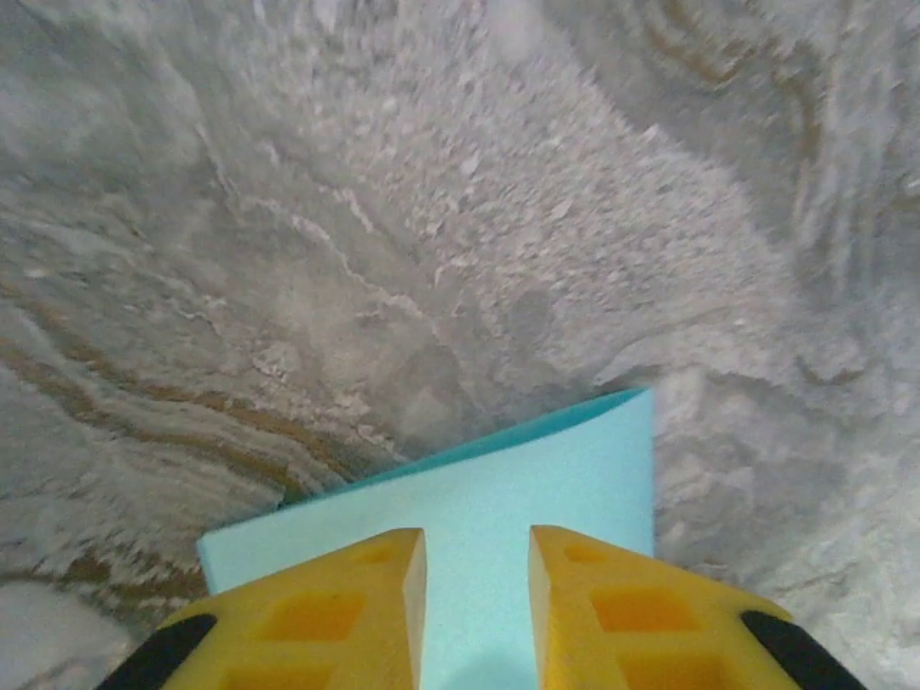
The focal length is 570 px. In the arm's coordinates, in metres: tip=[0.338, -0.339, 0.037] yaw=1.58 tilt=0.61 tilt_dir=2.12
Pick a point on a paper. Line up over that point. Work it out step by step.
Paper: at (505, 498)
Where the gripper would land: (423, 513)
Gap right in the picture ≈ 0.019 m
Gap up in the picture ≈ -0.001 m
Picture right, in the arm's axes = (cos(yaw), sin(yaw)) = (cos(1.58), sin(1.58)) = (-0.009, 1.000)
Picture up, in the arm's axes = (-sin(yaw), cos(yaw)) = (-1.000, -0.009)
Move = gap right × picture right + gap up × picture up = 0.019 × (-0.009, 1.000) + (-0.001) × (-1.000, -0.009) = (0.001, 0.019) m
Target = tip + move = (0.338, -0.339) + (0.001, 0.019) = (0.339, -0.320) m
Distance to move = √(0.001² + 0.019²) = 0.019 m
Lined up before the move (within 0.02 m)? 0.019 < 0.02, so yes
